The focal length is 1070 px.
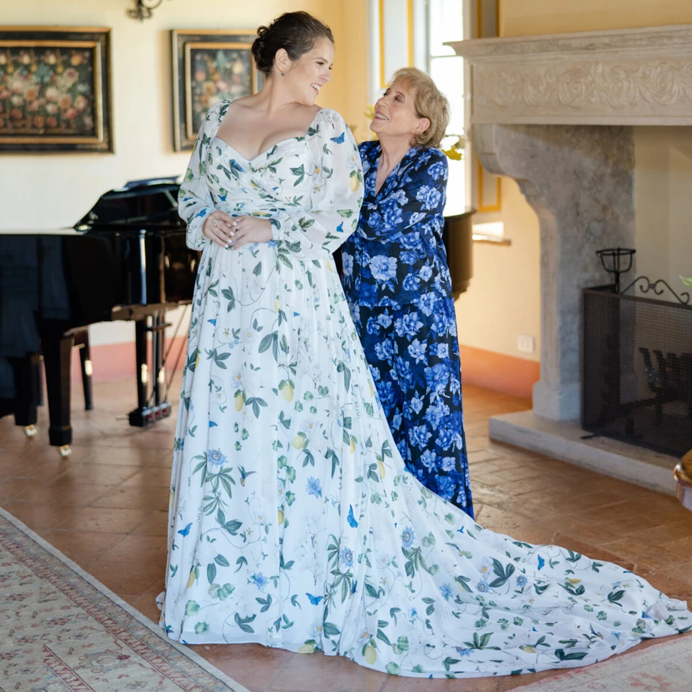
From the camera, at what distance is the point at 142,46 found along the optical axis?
6859 mm

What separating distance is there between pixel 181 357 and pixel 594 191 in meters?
3.12

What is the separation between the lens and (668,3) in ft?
14.4

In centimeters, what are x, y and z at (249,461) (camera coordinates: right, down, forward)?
(-28, 33, 311)

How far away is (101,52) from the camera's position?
6707 mm

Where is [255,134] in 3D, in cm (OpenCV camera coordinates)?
(-26, -61, 311)

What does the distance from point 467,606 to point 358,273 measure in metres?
1.23

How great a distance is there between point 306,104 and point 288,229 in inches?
14.9

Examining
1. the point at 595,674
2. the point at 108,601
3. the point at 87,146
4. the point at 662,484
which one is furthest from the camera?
the point at 87,146

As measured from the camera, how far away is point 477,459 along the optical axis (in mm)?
5254

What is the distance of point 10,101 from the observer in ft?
21.4

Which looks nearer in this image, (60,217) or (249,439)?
(249,439)

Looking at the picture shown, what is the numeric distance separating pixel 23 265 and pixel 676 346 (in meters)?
3.05

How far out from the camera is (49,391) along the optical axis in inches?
211

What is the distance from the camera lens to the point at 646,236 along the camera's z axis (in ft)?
18.1

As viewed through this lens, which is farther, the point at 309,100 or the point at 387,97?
the point at 387,97

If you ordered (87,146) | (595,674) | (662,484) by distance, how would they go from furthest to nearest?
(87,146)
(662,484)
(595,674)

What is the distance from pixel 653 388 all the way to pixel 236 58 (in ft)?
12.3

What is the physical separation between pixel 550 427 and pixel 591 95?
1.67m

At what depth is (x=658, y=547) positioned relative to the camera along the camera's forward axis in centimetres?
403

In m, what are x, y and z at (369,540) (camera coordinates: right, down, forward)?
(0.07, 0.57, 3.16)

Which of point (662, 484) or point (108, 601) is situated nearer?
point (108, 601)

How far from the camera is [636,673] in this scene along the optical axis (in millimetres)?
2998
